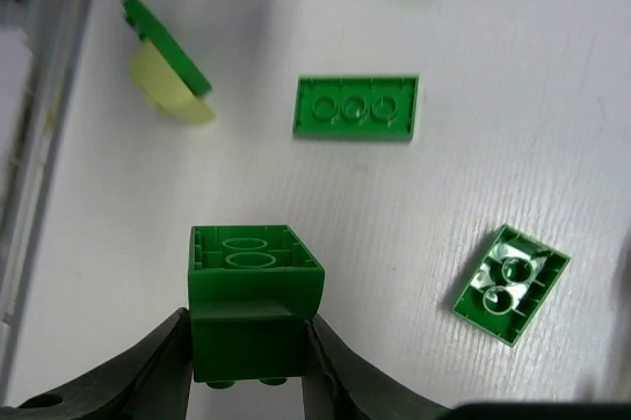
| the green brick at [503, 295] depth value | 20.9 centimetres |
| length estimate for the green brick at [503, 295] | 4.7 centimetres |
